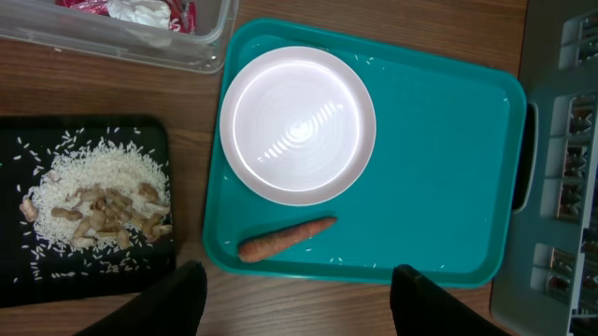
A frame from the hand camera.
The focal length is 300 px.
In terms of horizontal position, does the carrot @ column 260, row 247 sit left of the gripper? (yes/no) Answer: Yes
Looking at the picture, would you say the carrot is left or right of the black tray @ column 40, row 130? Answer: right
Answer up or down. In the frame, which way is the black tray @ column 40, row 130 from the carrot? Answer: up
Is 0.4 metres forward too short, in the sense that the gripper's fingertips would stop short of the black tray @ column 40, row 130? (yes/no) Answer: No
